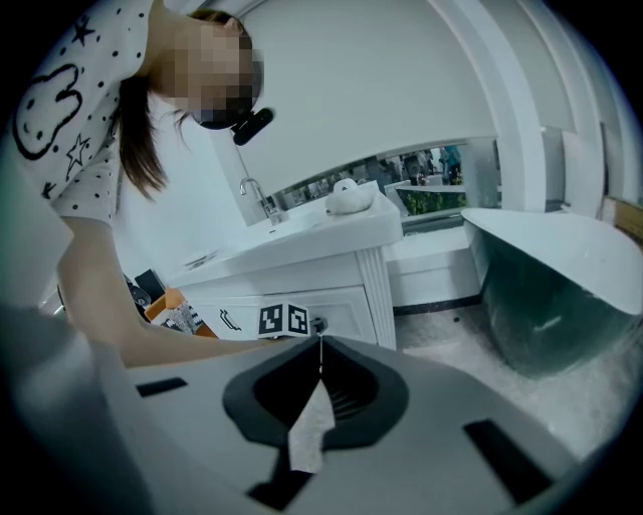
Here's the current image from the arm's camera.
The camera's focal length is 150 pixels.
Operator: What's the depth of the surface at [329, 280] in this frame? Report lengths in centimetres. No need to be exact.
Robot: roughly 30 cm
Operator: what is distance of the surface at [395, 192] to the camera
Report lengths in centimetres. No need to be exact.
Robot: roughly 135 cm
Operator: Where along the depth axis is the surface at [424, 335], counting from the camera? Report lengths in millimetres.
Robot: roughly 716 mm
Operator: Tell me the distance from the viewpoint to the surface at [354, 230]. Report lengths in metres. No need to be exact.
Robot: roughly 0.21 m
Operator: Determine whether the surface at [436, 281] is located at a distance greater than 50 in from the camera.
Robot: no
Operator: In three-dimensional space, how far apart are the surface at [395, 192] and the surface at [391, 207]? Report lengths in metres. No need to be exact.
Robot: roughly 1.44 m
